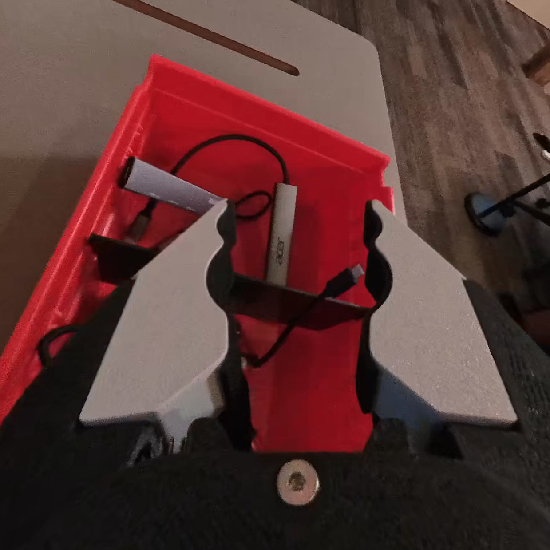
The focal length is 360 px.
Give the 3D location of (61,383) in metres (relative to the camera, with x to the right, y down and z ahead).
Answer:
(-0.040, 0.020, 0.074)

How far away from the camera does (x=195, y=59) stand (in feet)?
1.315

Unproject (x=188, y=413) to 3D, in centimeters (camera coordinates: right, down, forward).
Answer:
(-1.5, 2.5, 7.1)

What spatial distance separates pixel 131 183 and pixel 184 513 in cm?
21.6

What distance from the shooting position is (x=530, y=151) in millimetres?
2166

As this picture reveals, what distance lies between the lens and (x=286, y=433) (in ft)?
0.964

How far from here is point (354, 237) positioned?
31.4 centimetres

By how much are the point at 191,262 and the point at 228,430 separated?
0.196m

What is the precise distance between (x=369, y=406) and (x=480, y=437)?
0.079 feet

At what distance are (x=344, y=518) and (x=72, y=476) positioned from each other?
4.1 centimetres

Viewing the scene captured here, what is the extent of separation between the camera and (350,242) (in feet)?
1.045

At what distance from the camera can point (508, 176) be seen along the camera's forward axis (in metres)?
1.941

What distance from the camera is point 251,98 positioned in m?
0.270

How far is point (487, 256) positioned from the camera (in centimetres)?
159.3

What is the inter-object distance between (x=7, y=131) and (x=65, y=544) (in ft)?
1.130

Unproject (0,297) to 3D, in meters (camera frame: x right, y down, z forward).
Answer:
(-0.182, 0.012, 0.258)

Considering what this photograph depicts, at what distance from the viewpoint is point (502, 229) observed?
5.510ft
